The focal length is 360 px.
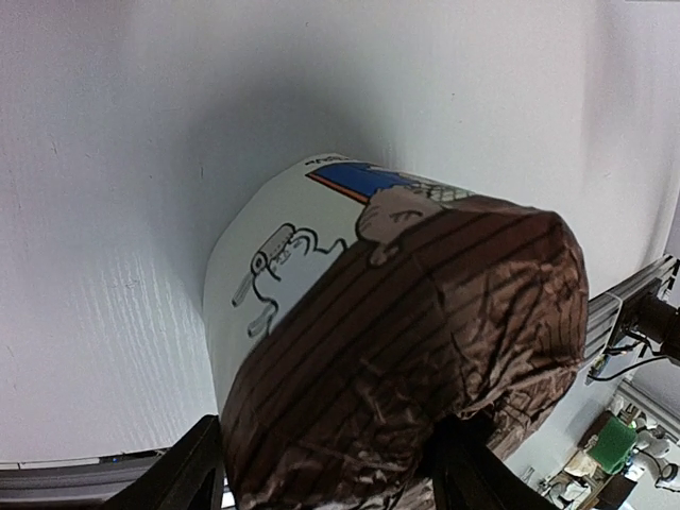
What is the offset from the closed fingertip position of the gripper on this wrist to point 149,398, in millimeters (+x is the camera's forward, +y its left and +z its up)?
(72, 96, -27)

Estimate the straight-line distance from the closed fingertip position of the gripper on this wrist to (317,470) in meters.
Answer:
0.04

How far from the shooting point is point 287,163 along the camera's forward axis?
15.3 centimetres

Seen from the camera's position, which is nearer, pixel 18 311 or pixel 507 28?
pixel 18 311

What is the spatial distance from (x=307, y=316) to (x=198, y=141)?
98 millimetres

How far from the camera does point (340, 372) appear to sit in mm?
60

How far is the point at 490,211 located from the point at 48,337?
0.18 m

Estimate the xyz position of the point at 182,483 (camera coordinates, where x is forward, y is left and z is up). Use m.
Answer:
(0.063, 0.032, -0.051)

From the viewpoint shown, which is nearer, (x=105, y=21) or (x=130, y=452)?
(x=105, y=21)

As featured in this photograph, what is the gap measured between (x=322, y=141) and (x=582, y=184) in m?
0.24

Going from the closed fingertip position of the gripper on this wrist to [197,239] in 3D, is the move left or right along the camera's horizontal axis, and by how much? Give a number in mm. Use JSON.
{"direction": "left", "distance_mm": 56}

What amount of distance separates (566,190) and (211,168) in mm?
262

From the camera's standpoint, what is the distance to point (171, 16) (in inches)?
4.34

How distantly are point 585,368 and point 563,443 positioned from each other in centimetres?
27.5

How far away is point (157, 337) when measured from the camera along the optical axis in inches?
6.14

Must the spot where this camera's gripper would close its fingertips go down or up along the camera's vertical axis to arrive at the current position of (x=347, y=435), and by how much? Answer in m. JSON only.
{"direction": "up", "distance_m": 0.019}

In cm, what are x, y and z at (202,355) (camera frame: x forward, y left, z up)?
(16.9, 6.4, -5.4)

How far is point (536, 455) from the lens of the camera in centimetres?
47.0

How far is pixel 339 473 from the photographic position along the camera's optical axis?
0.06m

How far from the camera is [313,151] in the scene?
15.5 cm

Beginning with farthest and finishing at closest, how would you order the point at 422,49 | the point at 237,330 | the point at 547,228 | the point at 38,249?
the point at 422,49
the point at 38,249
the point at 237,330
the point at 547,228

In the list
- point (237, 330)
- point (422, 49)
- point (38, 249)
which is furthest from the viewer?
point (422, 49)

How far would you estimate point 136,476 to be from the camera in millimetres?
175

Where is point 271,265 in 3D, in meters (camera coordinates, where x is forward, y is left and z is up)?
(0.093, 0.015, -0.004)

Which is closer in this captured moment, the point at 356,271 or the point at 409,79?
the point at 356,271

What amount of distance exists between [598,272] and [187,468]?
1.409 ft

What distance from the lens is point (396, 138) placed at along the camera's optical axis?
169 mm
